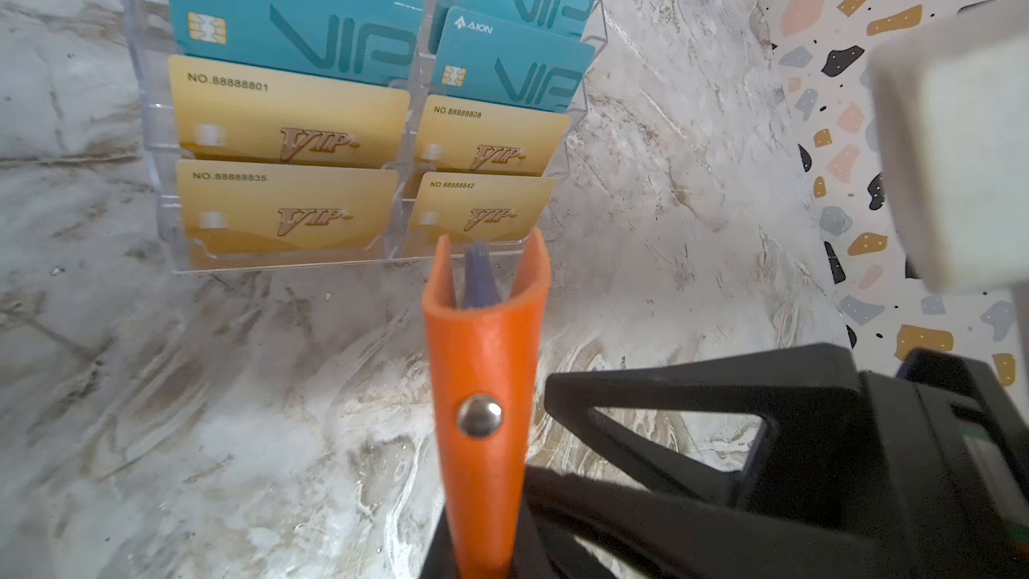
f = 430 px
gripper aperture needed for the credit cards located at <285, 119>?

3.6 cm.

Estimate the distance that separates the credit cards located at <285, 119> and the marble table located at <81, 402>.

13.0 cm.

Find the distance between the marble table located at <81, 402> and the camera.

16.6 cm.

